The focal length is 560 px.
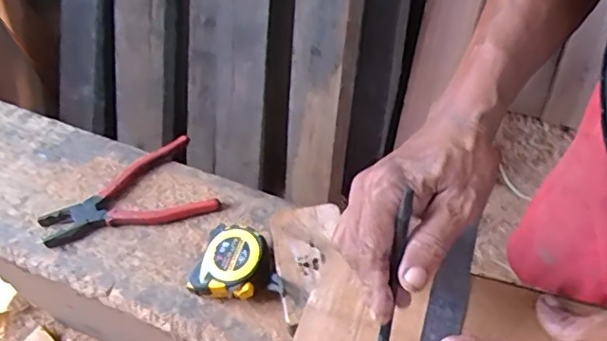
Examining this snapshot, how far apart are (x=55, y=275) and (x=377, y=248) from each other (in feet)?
1.247

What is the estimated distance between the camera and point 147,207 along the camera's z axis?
618mm

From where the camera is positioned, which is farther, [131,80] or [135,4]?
[131,80]

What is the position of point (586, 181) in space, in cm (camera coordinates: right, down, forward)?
(30.8, 1.2, 61.3)

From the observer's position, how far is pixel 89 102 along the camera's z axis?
1.242 m

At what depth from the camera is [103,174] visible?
644 millimetres

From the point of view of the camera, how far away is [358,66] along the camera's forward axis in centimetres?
113.0

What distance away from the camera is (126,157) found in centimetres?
66.4

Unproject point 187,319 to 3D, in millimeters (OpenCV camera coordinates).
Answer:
(-111, 143, 541)

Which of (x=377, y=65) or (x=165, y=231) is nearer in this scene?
(x=165, y=231)

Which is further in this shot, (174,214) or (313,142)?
(313,142)

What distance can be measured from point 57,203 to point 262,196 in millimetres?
229

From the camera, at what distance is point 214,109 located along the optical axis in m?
1.196

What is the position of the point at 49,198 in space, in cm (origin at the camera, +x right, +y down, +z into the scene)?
(-28.5, 3.1, 63.4)

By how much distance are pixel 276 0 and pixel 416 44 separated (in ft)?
0.991

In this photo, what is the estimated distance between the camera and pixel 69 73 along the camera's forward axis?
3.859ft

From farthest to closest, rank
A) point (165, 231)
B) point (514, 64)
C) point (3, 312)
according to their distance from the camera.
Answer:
point (3, 312) → point (165, 231) → point (514, 64)

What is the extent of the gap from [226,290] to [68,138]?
0.307m

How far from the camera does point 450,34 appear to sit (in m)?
1.120

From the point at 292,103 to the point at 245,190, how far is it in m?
0.551

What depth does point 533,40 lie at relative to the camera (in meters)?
0.403

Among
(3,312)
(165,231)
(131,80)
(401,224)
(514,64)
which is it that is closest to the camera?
(401,224)

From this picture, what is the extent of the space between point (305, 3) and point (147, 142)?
0.509m
